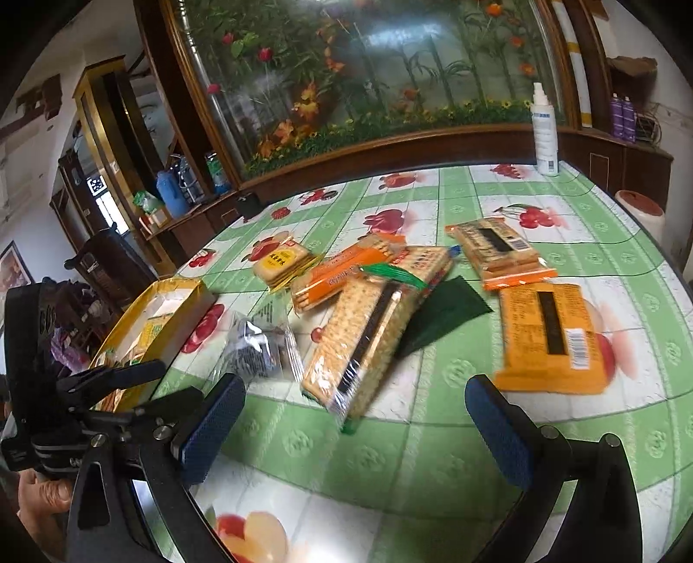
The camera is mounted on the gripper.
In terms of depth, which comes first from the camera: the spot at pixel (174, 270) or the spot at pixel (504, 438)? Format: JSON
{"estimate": "spot at pixel (504, 438)"}
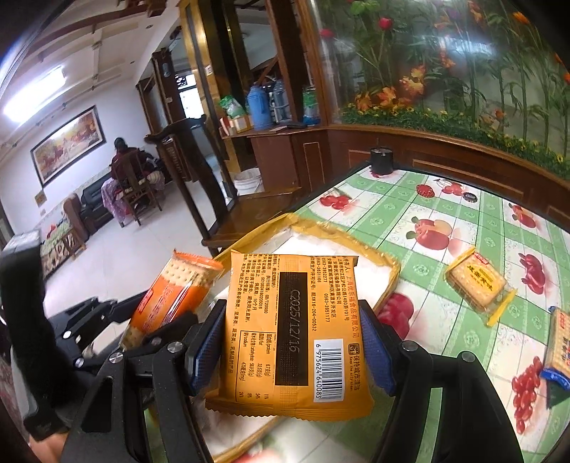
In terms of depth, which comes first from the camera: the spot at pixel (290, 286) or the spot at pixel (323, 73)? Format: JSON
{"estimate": "spot at pixel (290, 286)"}
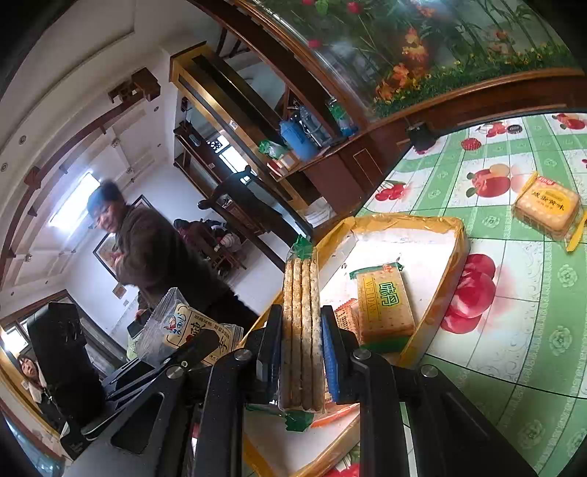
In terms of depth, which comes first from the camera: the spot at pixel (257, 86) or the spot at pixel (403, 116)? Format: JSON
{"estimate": "spot at pixel (403, 116)"}
